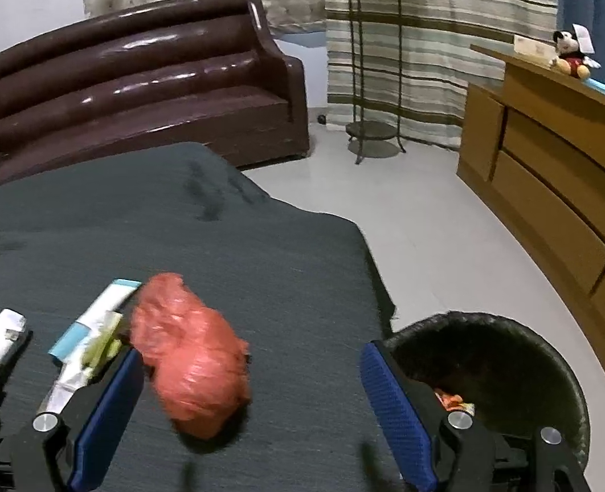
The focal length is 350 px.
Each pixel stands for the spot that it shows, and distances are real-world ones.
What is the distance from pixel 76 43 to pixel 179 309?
2085 millimetres

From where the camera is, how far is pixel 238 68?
175.1cm

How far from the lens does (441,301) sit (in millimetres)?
973

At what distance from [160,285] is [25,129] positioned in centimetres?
199.3

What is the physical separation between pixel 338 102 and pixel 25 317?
2.087 metres

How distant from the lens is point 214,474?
12.5 cm

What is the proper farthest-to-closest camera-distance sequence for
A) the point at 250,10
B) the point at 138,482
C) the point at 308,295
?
the point at 250,10, the point at 308,295, the point at 138,482

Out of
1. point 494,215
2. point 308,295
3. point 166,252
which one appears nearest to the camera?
point 308,295

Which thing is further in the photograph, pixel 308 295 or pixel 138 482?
pixel 308 295

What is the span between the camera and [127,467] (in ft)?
0.403

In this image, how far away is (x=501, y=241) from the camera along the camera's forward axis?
1185 millimetres

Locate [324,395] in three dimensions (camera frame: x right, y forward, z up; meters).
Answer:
(0.012, 0.158, -0.071)

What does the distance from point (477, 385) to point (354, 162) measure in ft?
4.934

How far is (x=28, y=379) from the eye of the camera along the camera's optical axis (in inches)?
6.03

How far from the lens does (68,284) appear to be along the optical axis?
8.78 inches

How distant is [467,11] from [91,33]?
1.998 metres

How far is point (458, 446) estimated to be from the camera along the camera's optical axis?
6.4 cm

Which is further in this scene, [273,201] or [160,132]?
[160,132]

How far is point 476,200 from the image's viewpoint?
1.413 metres

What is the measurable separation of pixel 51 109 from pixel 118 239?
1847 mm

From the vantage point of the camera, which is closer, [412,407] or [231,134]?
[412,407]

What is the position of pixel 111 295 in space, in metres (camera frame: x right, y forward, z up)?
(-0.128, 0.210, -0.033)

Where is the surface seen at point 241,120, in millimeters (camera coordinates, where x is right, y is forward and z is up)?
(-269, 1530, 585)
